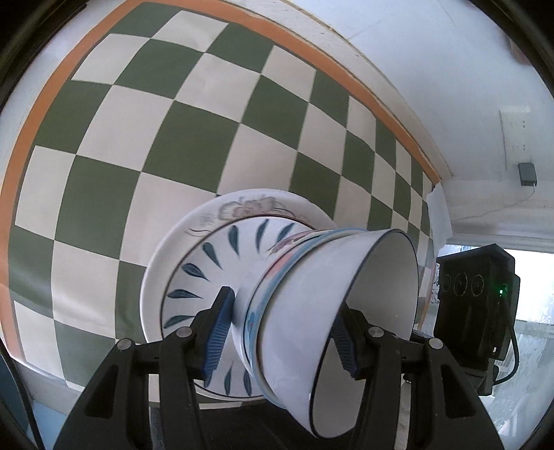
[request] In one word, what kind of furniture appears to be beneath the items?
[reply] Table
[request] The green-and-white checked cloth at pixel <194, 145> — depth? Report lengths in cm. No need to be exact. Just the number.
[reply] 18
[request] Give the depth of pixel <332, 196> relative to the camera. Report lengths in cm. No need to be exact. Just the number.
[reply] 27
[request] which is deeper pixel <314, 214> or pixel <208, 272>
[reply] pixel <314, 214>
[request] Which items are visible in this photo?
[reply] The photo shows stacked white bowls, plates with a blue leaf pattern, a green-and-white checked surface, a black gripper and a black device.
[request] how far away is pixel <184, 224> from the camera in this shot
Report lengths in cm. No need to be exact. Just the number.
[reply] 14
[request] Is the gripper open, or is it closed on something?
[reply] Closed around the bowls
